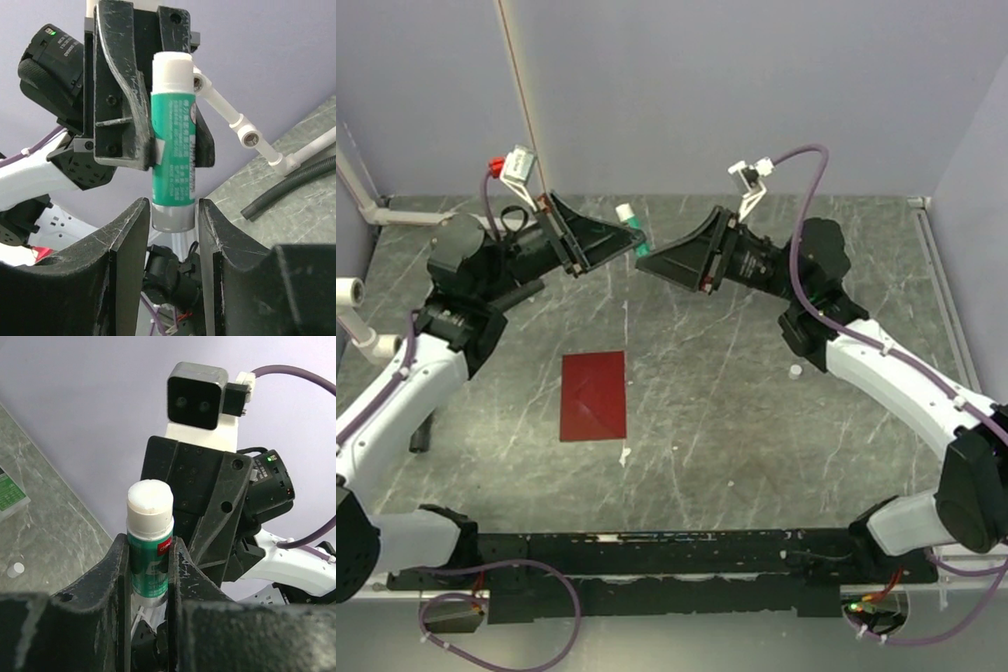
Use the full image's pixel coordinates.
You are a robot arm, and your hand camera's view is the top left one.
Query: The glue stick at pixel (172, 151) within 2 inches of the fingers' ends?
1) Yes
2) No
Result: 1) Yes
